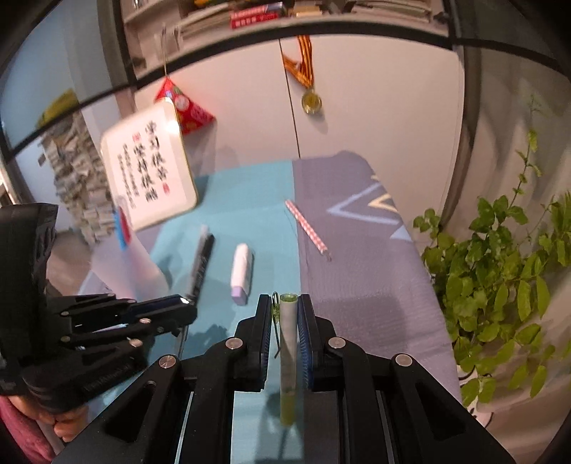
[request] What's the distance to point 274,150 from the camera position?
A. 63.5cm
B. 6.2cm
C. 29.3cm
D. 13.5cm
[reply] A.
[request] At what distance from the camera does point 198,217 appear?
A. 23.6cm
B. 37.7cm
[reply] B.
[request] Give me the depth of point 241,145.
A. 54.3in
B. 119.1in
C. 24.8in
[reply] C.
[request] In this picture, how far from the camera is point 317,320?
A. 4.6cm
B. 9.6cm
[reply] B.
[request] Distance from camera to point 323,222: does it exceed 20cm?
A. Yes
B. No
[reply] A.
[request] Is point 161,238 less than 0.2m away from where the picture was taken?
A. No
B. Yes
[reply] A.
